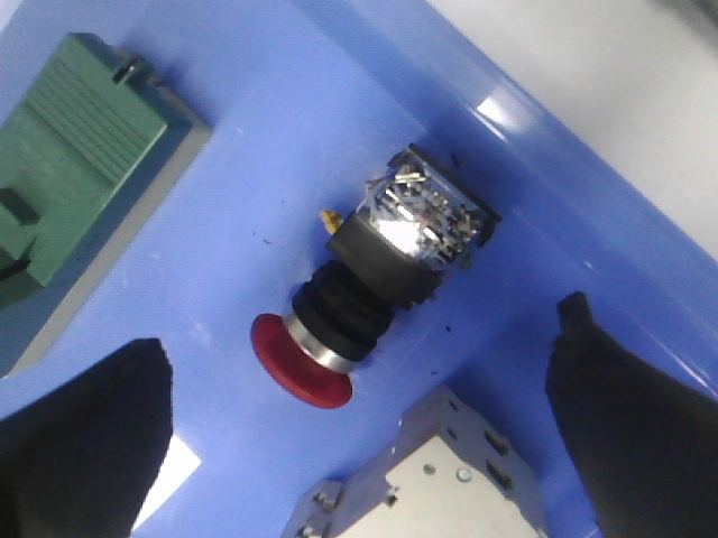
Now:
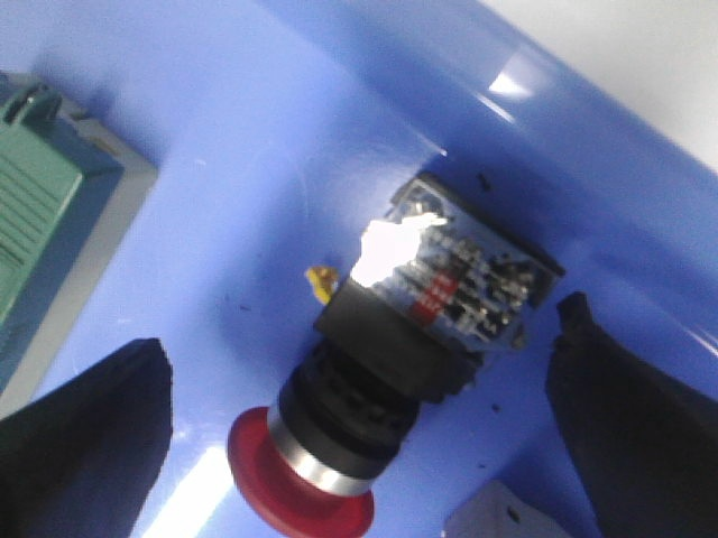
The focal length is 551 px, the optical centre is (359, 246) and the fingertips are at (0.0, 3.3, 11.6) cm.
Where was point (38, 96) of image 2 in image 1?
[137, 66]
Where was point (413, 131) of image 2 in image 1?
[409, 118]
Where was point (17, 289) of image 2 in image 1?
[102, 207]
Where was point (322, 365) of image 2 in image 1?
[327, 277]
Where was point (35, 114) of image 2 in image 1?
[135, 79]
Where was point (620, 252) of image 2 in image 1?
[543, 216]
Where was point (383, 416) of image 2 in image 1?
[368, 313]
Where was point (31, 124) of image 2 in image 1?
[132, 85]
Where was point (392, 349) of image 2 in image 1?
[380, 265]
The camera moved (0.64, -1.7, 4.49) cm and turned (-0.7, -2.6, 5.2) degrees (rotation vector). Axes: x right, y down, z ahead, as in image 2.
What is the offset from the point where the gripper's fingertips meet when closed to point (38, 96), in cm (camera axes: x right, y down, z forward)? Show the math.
Match in image 1: (137, 66)
Lens distortion: small
Corrected for the turn = (137, 66) rotated by (0.7, 2.6, -5.2) degrees = (149, 81)
Parallax in x = 149 - 38 = 111 px
Pixels from centre = 149 - 359 = -210 px
Depth = (focal length × move right - pixels from centre × move ahead) / parallax = (551 × 0.64 - (-210) × 4.49) / 111 = (352.64 - (-942.9)) / 111 = 1295.54 / 111 = 11.7 cm
Right of the camera = (x - centre x) × depth / focal length = (38 - 359) × 11.7 / 551 = -6.8 cm
Down from the camera = (y - centre y) × depth / focal length = (96 - 246) × 11.7 / 551 = -3.2 cm
From the fingertips = (right, down, depth) - fingertips = (-6.8, -3.2, 11.7) - (0.0, 3.3, 11.6) = (-6.8, -6.5, 0.1) cm
If I closed now, would that point be between the fingertips? no
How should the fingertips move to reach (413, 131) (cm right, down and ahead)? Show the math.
Match in image 1: (409, 118)
Lens distortion: small
Corrected for the turn = (409, 118) rotated by (0.7, 2.6, -5.2) degrees = (422, 105)
Parallax in y = 105 - 131 = -26 px
Pixels from centre = 105 - 246 = -141 px
Depth = (focal length × move down - pixels from centre × move ahead) / parallax = (551 × (-1.7) - (-141) × 4.49) / (-26) = (-936.7 - (-633.09)) / (-26) = -303.61 / (-26) = 11.7 cm
Right of the camera = (x - centre x) × depth / focal length = (413 - 359) × 11.7 / 551 = 1.1 cm
Down from the camera = (y - centre y) × depth / focal length = (131 - 246) × 11.7 / 551 = -2.4 cm
From the fingertips = (right, down, depth) - fingertips = (1.1, -2.4, 11.7) - (0.0, 3.3, 11.6) = (1.1, -5.7, 0.1) cm
If I closed now, would that point be between the fingertips? no
